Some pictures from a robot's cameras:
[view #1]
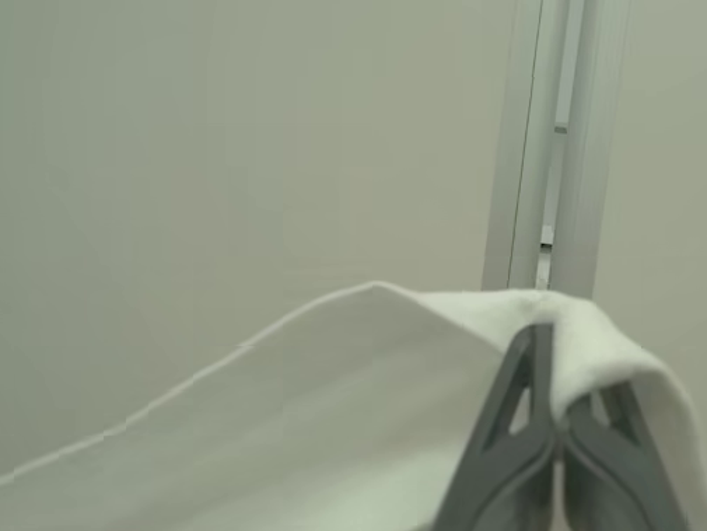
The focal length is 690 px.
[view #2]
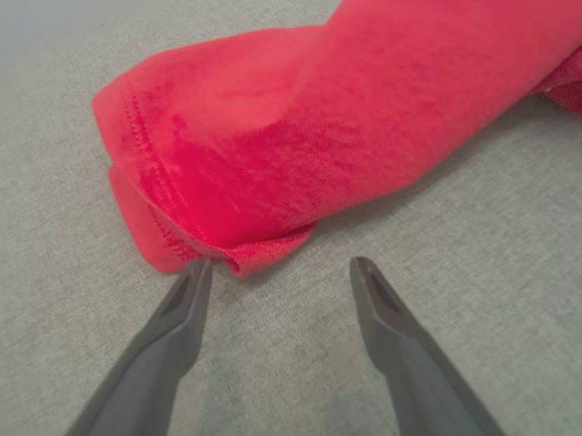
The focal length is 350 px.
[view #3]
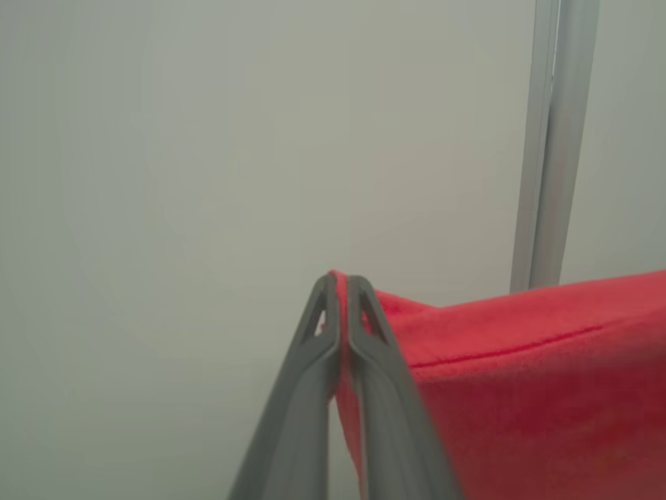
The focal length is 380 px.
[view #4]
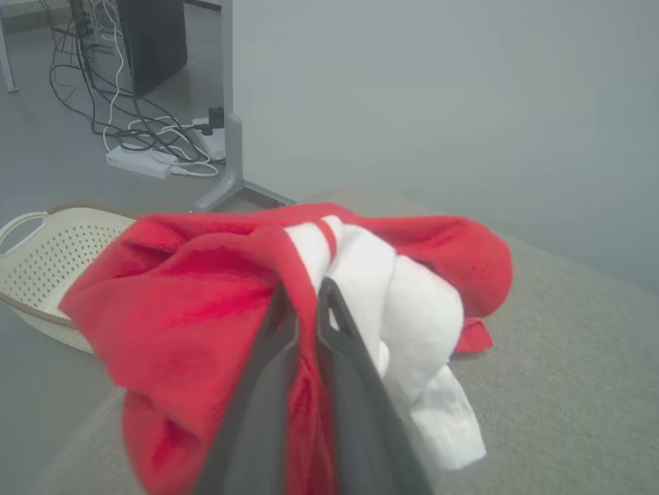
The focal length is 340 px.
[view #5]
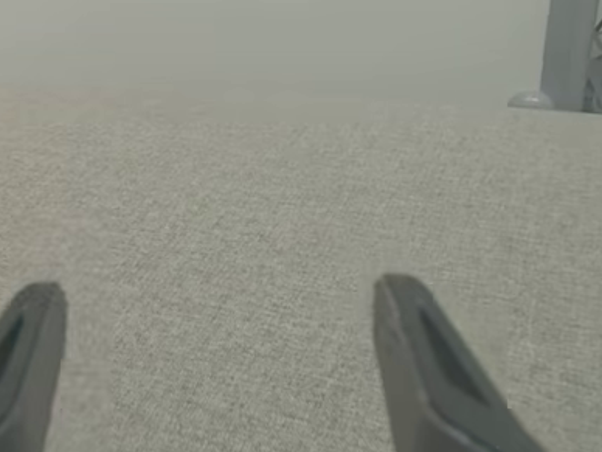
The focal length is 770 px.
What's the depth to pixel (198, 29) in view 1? Relative to the camera, pixel (198, 29) in view 1 sits at a depth of 50.8 cm.
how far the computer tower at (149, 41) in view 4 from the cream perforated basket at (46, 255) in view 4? The distance separating the computer tower at (149, 41) in view 4 and the cream perforated basket at (46, 255) in view 4 is roughly 114.3 cm.
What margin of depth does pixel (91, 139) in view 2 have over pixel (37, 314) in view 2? The depth of pixel (91, 139) in view 2 minus the depth of pixel (37, 314) in view 2 comes out to 5.1 cm.
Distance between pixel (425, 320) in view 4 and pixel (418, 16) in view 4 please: The vector from pixel (425, 320) in view 4 to pixel (418, 16) in view 4 has a length of 58.3 cm.
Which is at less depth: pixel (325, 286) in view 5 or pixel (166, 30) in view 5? Of pixel (325, 286) in view 5 and pixel (166, 30) in view 5, the shallower in depth is pixel (325, 286) in view 5.
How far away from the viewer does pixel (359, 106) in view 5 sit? The image puts pixel (359, 106) in view 5 at a depth of 37.9 cm.
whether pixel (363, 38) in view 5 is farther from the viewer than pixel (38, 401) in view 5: Yes.
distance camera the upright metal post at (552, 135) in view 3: The camera is separated from the upright metal post at (552, 135) in view 3 by 42.3 cm.
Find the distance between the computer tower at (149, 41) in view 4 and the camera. The camera sees the computer tower at (149, 41) in view 4 at a depth of 134.5 cm.
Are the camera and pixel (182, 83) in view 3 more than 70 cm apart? No.
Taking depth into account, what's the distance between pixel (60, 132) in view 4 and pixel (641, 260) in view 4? Pixel (60, 132) in view 4 and pixel (641, 260) in view 4 are 160.1 cm apart.
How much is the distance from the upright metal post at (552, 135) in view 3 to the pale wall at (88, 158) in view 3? Measured in 3D, the distance from the upright metal post at (552, 135) in view 3 to the pale wall at (88, 158) in view 3 is 49.1 cm.
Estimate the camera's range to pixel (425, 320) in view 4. The camera is separated from pixel (425, 320) in view 4 by 10.7 cm.
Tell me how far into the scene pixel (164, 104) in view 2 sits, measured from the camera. Looking through the camera, pixel (164, 104) in view 2 is about 13.7 cm away.
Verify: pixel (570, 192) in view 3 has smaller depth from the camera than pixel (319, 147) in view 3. No.
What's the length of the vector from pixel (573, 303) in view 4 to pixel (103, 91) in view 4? The actual distance between pixel (573, 303) in view 4 and pixel (103, 91) in view 4 is close to 164.3 cm.
